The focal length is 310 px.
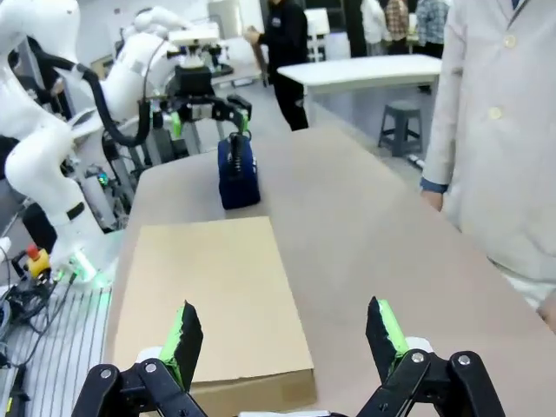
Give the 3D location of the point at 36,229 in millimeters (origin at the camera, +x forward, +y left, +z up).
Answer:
(1630, 1580, -83)

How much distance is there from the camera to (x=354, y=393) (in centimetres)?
30.2

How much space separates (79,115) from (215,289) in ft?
9.498

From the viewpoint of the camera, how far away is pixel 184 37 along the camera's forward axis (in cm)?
40.6

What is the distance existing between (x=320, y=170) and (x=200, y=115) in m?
0.345

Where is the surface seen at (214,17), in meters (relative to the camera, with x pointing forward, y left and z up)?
(4.885, 1.171, 3.635)

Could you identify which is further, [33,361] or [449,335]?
[33,361]

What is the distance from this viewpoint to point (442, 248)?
45.7 cm

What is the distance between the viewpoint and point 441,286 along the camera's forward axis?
39.9 cm

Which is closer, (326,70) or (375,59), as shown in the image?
(326,70)

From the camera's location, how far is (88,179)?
1.990 metres

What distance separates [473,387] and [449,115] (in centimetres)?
57.0

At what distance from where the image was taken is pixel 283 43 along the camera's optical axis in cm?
188.7

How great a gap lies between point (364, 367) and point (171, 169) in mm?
726

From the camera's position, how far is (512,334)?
1.005 feet

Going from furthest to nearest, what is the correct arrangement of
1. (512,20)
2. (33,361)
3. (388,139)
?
(388,139)
(33,361)
(512,20)

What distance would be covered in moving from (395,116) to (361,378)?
2.468m

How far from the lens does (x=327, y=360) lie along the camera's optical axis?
344mm

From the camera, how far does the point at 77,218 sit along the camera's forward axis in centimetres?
65.0

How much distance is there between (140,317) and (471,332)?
0.388m

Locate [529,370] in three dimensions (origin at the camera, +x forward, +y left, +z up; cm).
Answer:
(25.8, -30.2, -18.5)

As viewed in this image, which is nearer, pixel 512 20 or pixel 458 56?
pixel 512 20

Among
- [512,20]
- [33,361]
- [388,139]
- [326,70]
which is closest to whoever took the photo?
[512,20]
